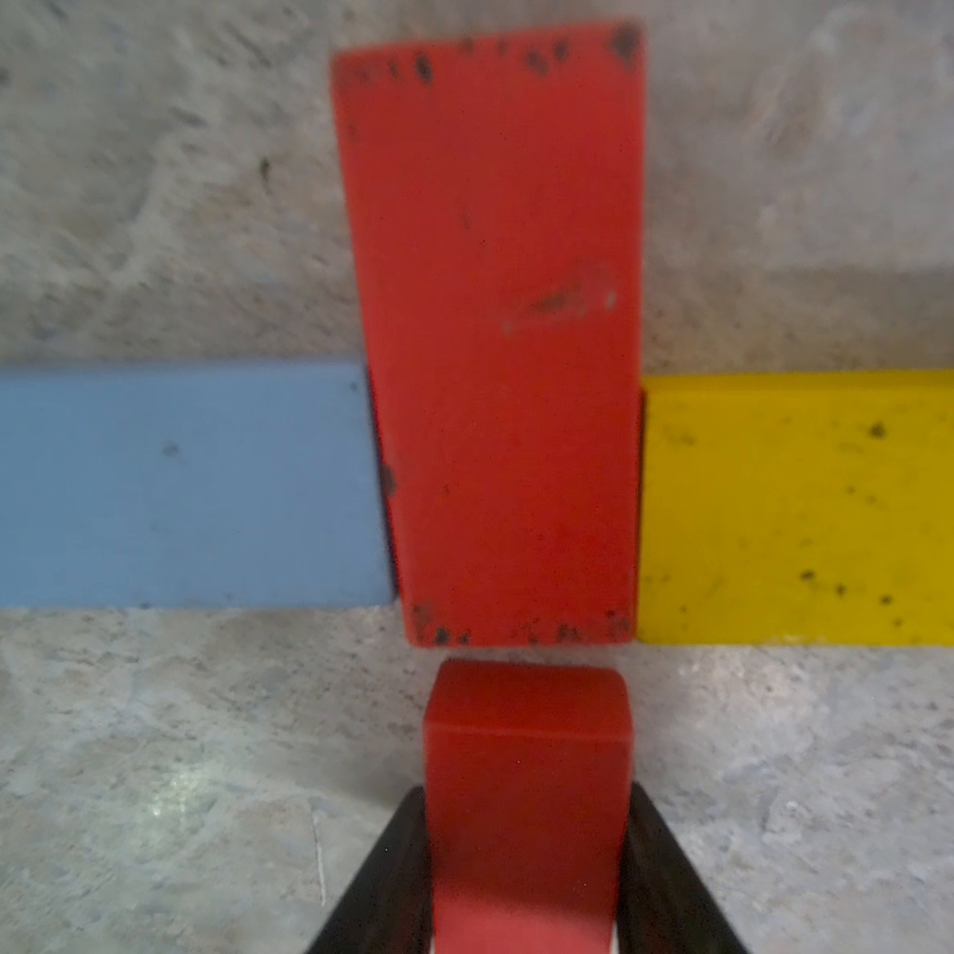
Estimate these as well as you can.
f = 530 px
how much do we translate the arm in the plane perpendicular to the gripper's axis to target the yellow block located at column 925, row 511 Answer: For a straight-on approach to the yellow block located at column 925, row 511, shift the end effector 4.5 cm to the right and 6.0 cm up.
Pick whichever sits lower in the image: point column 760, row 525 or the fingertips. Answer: In the image, the fingertips appear lower than point column 760, row 525.
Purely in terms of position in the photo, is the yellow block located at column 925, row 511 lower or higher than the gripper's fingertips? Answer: The yellow block located at column 925, row 511 is higher in the photo.
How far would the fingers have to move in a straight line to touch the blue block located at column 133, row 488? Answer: The straight-line distance between the gripper tips and the blue block located at column 133, row 488 is 7.7 cm.
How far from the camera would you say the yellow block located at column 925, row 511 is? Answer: The z-distance from the camera to the yellow block located at column 925, row 511 is 6.0 cm.
